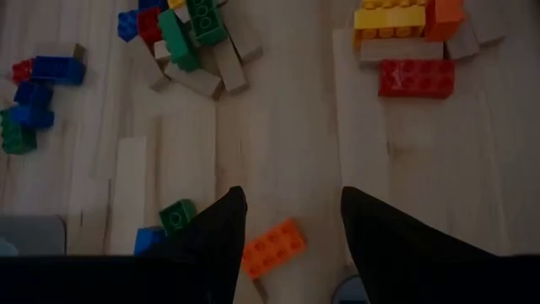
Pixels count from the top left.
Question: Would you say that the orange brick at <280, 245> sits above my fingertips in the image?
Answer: No.

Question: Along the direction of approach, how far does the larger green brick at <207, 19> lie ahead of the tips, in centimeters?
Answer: 23.9 centimeters.

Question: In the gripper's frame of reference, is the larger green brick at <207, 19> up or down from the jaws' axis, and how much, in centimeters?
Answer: Up by 9.3 centimeters.

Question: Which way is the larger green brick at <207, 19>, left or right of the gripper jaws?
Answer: Left.

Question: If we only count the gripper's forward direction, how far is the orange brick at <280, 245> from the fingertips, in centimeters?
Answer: 12.2 centimeters.

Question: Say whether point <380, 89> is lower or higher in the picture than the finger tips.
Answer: Higher.

